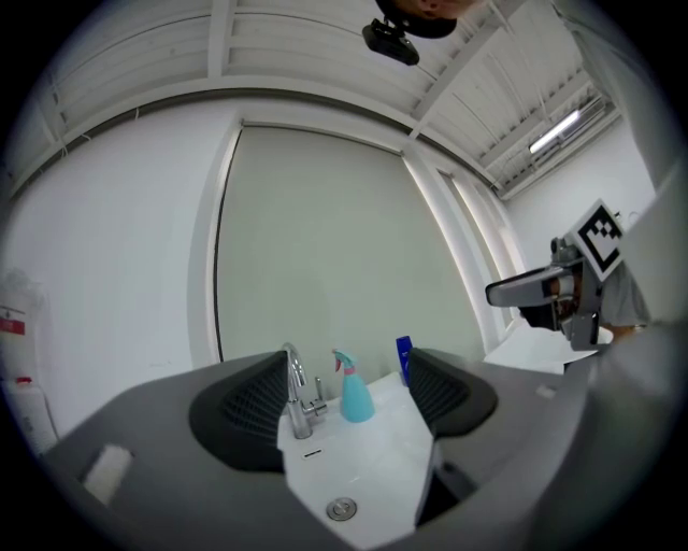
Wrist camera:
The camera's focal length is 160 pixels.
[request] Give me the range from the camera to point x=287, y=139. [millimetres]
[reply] 872mm.
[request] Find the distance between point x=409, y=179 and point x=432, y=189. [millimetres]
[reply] 230mm.
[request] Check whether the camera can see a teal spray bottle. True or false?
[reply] True.
